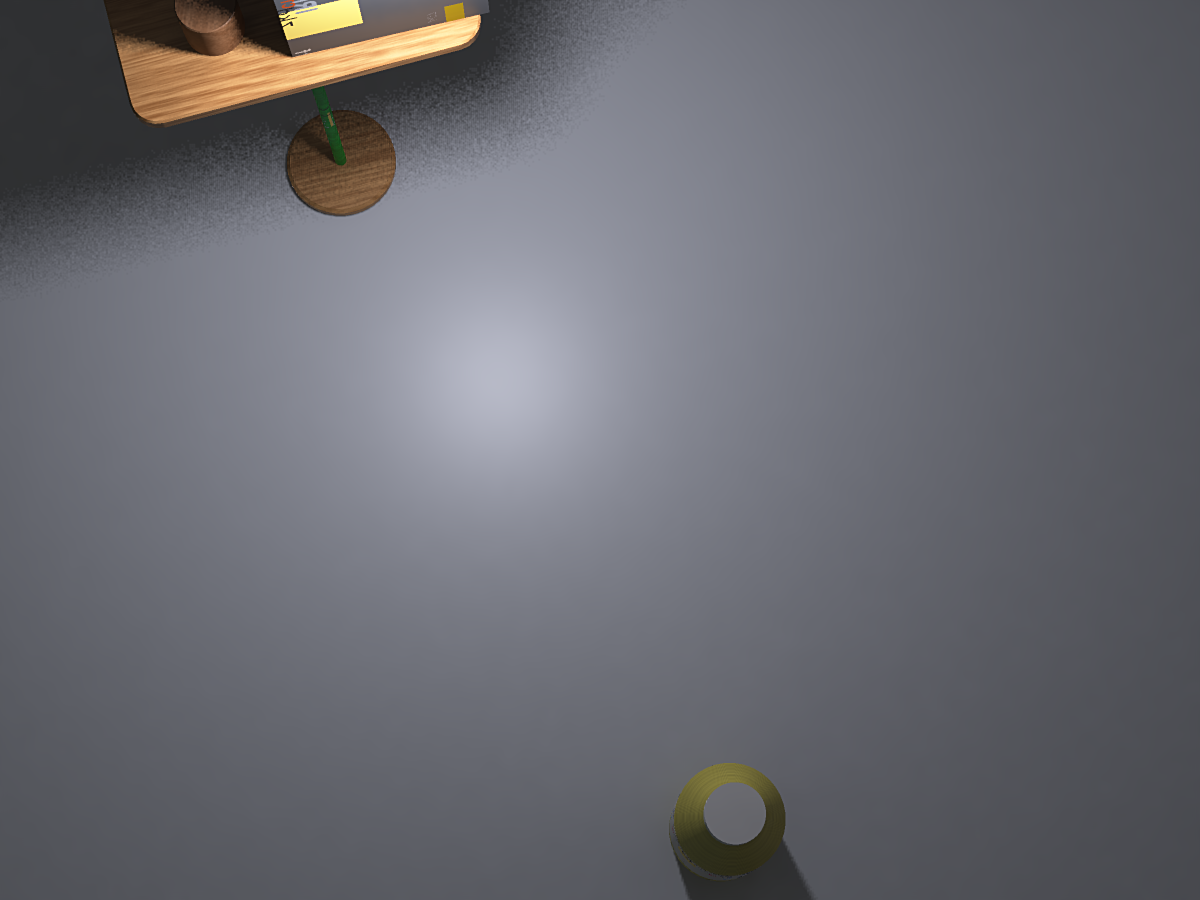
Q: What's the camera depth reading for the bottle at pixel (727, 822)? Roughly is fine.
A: 1.1 metres
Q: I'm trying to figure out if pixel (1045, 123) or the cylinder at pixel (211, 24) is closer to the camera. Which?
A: The cylinder at pixel (211, 24)
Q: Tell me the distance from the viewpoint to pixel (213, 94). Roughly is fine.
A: 1.1 metres
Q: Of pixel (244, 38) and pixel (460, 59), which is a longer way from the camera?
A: Pixel (460, 59)
